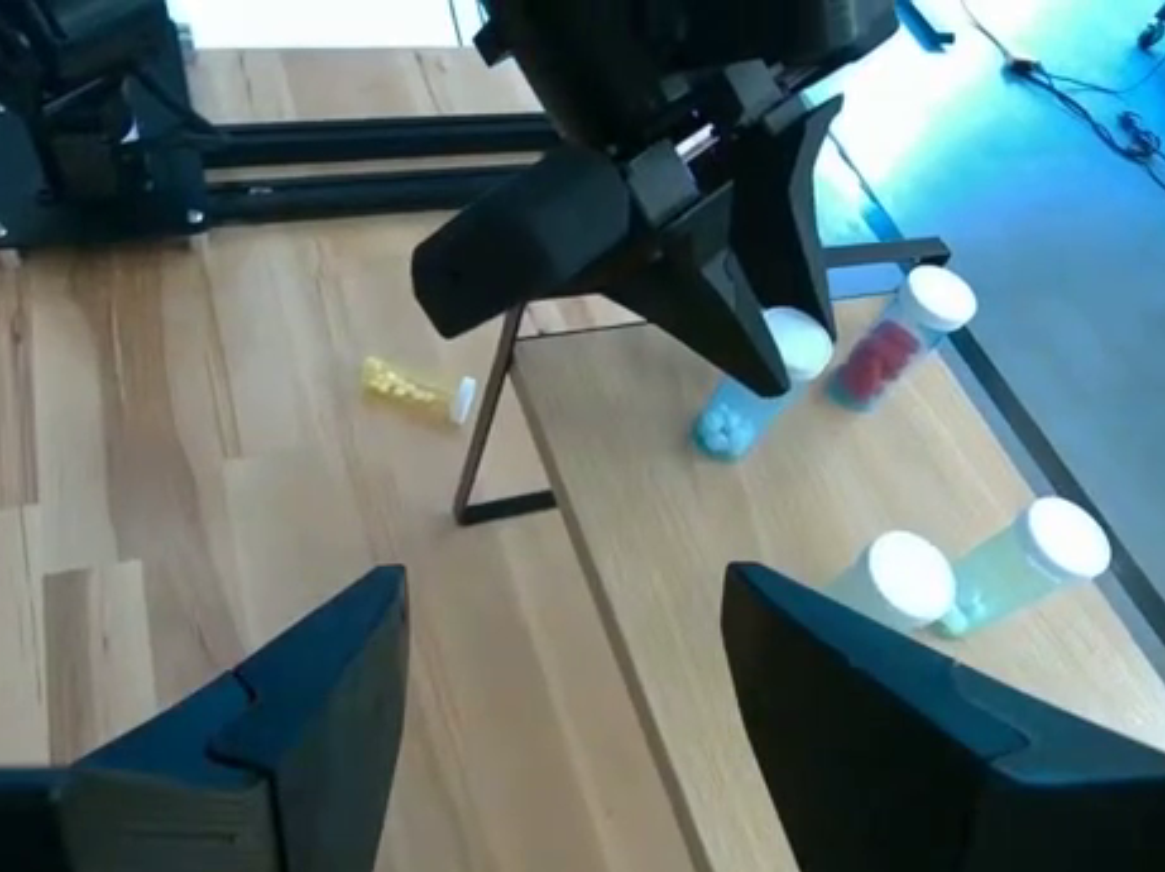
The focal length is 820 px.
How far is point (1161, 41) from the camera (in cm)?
283.9
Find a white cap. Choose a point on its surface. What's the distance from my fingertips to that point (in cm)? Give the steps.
Where the fingertips would meet: pixel (579, 597), depth ≈ 10.9 cm
White cap: pixel (936, 294), depth ≈ 29.5 cm
Forward = object depth - fingertip depth = 29.5 - 10.9 = 18.6 cm
Right of the fingertips ≈ 14.8 cm
Down from the fingertips ≈ -7.8 cm
Straight-line distance = sqrt(forward^2 + right^2 + down^2) = sqrt(18.6^2 + 14.8^2 + (-7.8)^2) = 25.0 cm
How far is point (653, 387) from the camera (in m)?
0.327
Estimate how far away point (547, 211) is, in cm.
21.6
